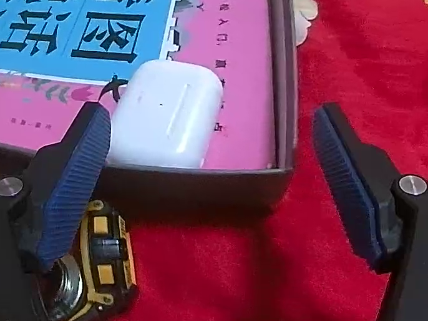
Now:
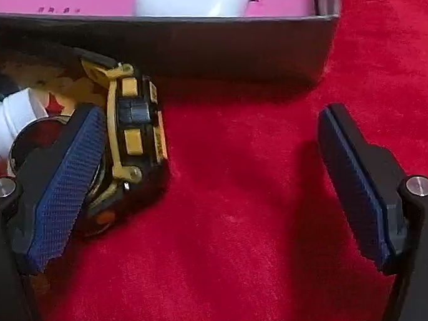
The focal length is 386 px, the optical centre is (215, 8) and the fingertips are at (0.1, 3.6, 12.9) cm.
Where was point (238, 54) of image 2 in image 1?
[200, 192]
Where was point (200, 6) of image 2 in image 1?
[166, 147]
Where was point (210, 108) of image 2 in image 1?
[176, 232]
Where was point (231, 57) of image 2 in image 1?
[194, 194]
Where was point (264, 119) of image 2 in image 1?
[225, 248]
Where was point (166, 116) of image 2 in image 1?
[136, 240]
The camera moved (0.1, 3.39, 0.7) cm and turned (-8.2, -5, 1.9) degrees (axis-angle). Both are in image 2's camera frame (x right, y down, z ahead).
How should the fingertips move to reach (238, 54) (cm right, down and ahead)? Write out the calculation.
Same point in image 1: (200, 192)
Lens distortion: too large to triangulate
Estimated depth ≈ 13.6 cm
Right of the camera = (x − centre x) × depth ÷ focal length = (238 − 215) × 13.6 ÷ 386 = 0.8 cm
Down from the camera = (y − centre y) × depth ÷ focal length = (54 − 8) × 13.6 ÷ 386 = 1.6 cm
Offset = (right, down, depth) − fingertips = (0.8, 1.6, 13.6) − (0.1, 3.6, 12.9) = (0.7, -2.0, 0.7) cm
Between the fingers? maybe
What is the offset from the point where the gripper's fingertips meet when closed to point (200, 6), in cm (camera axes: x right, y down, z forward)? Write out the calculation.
Same point in image 1: (166, 147)
Lens distortion: too large to triangulate
Estimated depth ≈ 14.0 cm
Right of the camera = (x − centre x) × depth ÷ focal length = (200 − 215) × 14.0 ÷ 386 = -0.5 cm
Down from the camera = (y − centre y) × depth ÷ focal length = (6 − 8) × 14.0 ÷ 386 = -0.1 cm
Offset = (right, down, depth) − fingertips = (-0.5, -0.1, 14.0) − (0.1, 3.6, 12.9) = (-0.6, -3.7, 1.1) cm
Between the fingers? no
